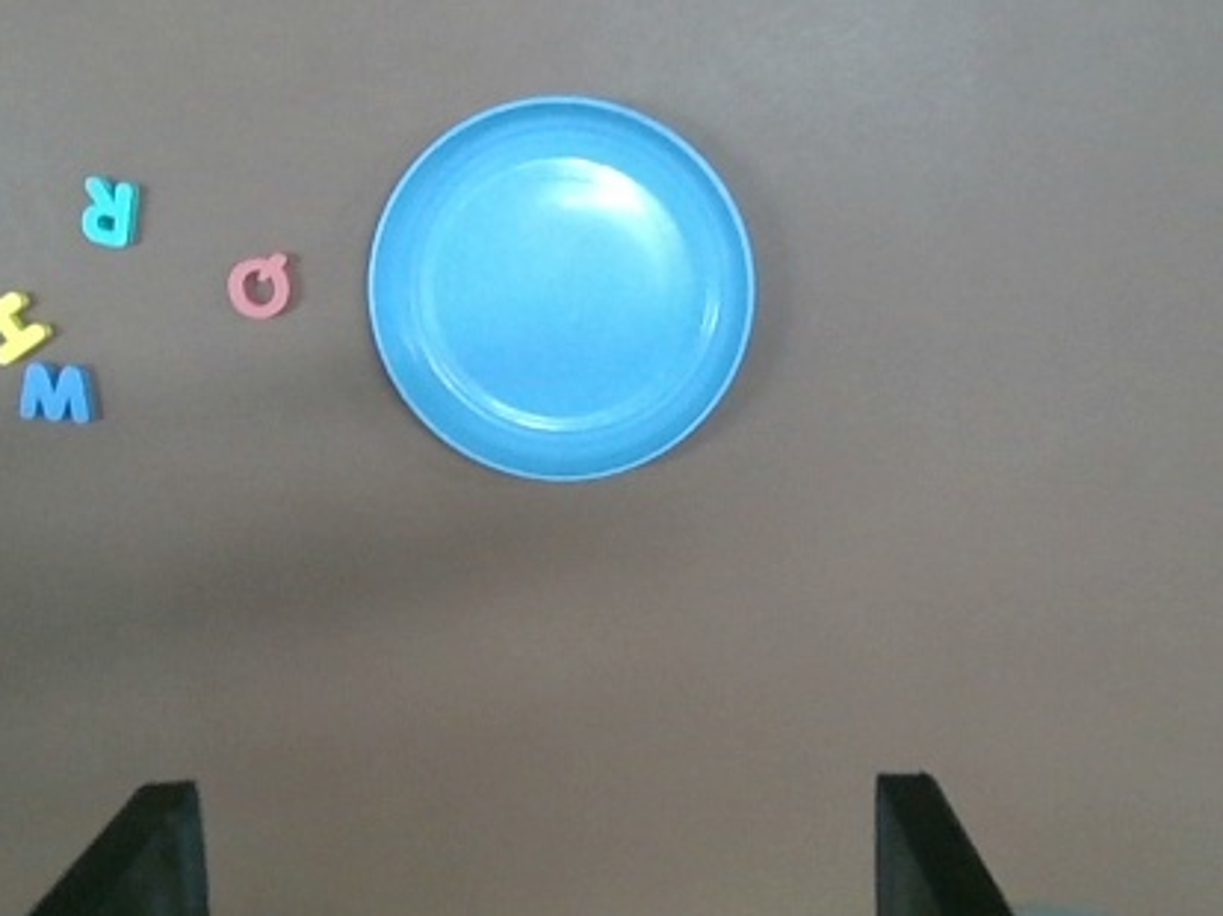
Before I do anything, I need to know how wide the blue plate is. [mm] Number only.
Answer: 197
